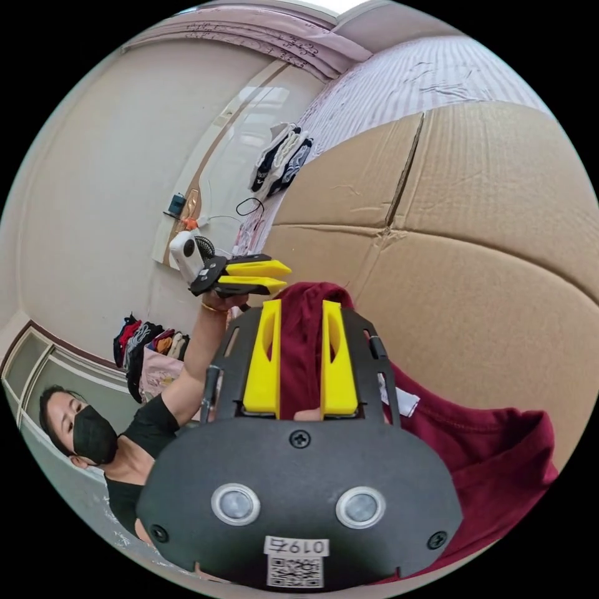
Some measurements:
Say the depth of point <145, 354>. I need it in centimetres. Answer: 84.1 cm
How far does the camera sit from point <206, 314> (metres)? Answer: 0.325 m
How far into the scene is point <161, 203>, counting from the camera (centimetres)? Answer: 79.1 cm
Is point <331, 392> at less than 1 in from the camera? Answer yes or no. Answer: No
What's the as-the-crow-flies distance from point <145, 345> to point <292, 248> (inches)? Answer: 45.6 in
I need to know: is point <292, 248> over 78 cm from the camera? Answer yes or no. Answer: No
